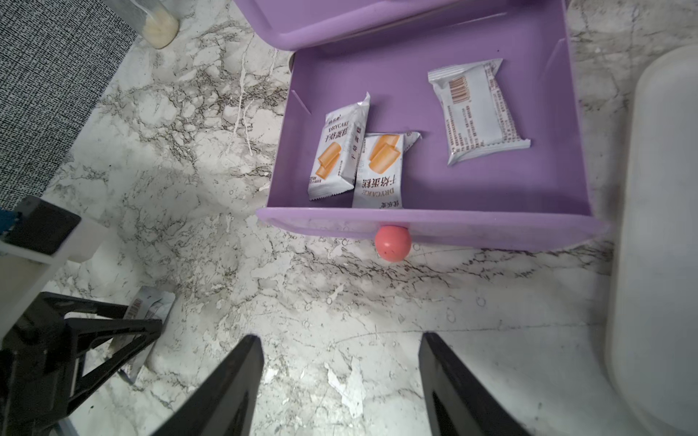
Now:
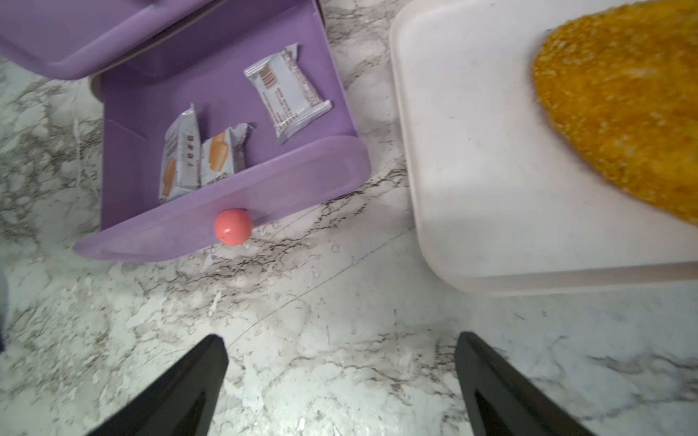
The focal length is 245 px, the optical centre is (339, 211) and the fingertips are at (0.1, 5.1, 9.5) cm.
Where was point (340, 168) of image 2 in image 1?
[549, 240]
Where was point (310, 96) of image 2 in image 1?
[506, 128]
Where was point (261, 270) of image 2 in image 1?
[390, 284]
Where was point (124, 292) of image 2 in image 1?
[255, 243]
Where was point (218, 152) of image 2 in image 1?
[384, 154]
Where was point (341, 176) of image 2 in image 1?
[541, 245]
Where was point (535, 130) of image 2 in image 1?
out of view
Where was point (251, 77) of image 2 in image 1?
[436, 83]
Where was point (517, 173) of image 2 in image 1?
out of view
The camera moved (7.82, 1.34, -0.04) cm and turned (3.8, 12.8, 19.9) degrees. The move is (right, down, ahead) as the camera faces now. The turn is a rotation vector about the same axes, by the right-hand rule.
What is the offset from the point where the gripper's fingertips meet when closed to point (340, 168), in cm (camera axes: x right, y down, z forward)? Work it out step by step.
Same point in image 1: (549, 240)
Lens distortion: small
With the camera's turn undone = (549, 240) rotated by (-3.8, -12.8, -19.9) degrees = (469, 196)
Disparity in x = 469 - 340 = 129 px
Pixels from centre = 469 - 339 = 130 px
Depth = (focal length * move right - pixels from centre * move ahead) / disparity = (245 * 7.82 - 130 * (-0.04)) / 129 = (1915.9 - (-5.2)) / 129 = 1921.1 / 129 = 14.9 cm
Right of the camera = (x - centre x) * depth / focal length = (340 - 339) * 14.9 / 245 = 0.1 cm
Down from the camera = (y - centre y) * depth / focal length = (168 - 211) * 14.9 / 245 = -2.6 cm
Offset = (right, down, depth) - fingertips = (0.1, -2.6, 14.9) - (0.1, 5.1, 9.5) = (0.0, -7.7, 5.4) cm
Between the fingers? no
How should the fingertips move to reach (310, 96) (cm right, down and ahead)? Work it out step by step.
Same point in image 1: (506, 128)
Lens distortion: small
With the camera's turn undone = (506, 128) rotated by (-3.8, -12.8, -19.9) degrees = (404, 116)
Disparity in x = 404 - 310 = 94 px
Pixels from centre = 404 - 339 = 65 px
Depth = (focal length * move right - pixels from centre * move ahead) / disparity = (245 * 7.82 - 65 * (-0.04)) / 94 = (1915.9 - (-2.6)) / 94 = 1918.5 / 94 = 20.4 cm
Right of the camera ≈ -2.4 cm
Down from the camera ≈ -8.9 cm
Offset = (right, down, depth) - fingertips = (-2.4, -8.9, 20.4) - (0.1, 5.1, 9.5) = (-2.5, -14.0, 10.9) cm
Between the fingers? no
